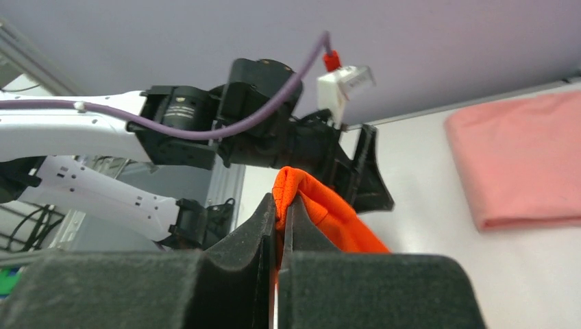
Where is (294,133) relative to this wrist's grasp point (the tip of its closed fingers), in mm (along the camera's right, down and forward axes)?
(4, -50, 166)

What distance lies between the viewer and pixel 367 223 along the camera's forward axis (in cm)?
53.3

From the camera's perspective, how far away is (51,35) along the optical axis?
0.55m

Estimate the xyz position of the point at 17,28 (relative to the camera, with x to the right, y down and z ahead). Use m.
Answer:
(-0.512, -0.248, 0.542)

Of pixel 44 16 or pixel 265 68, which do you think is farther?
pixel 44 16

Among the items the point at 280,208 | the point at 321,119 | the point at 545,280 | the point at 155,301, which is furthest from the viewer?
the point at 545,280

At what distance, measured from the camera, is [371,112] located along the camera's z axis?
0.68 metres

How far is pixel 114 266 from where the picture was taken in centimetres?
3.2

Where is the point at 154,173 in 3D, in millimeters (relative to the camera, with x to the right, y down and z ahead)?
(-381, 27, 797)

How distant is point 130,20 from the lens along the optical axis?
52.6cm

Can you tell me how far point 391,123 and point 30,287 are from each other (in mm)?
662

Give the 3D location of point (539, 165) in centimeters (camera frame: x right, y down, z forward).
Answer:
(37.6, 0.4, 45.4)

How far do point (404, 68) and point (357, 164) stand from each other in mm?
364

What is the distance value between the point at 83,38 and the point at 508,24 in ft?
2.53

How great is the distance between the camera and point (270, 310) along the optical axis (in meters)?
0.07

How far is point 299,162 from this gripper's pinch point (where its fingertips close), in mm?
176

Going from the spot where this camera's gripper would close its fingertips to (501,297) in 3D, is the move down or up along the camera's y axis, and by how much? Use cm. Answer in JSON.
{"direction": "down", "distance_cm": 16.7}

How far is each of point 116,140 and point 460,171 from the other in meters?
0.51

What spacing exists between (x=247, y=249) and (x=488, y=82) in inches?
27.29

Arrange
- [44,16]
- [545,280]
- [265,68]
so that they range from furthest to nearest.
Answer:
[44,16] > [545,280] > [265,68]

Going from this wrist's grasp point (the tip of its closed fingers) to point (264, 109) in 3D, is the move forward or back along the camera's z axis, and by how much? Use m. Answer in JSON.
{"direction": "forward", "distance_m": 0.109}

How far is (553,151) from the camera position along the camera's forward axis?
46.1 centimetres

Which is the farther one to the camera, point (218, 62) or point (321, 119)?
point (218, 62)

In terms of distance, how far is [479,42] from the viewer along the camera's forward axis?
53.9 cm

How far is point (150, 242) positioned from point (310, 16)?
1.949ft

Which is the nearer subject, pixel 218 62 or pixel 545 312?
pixel 545 312

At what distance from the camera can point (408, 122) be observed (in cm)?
62.8
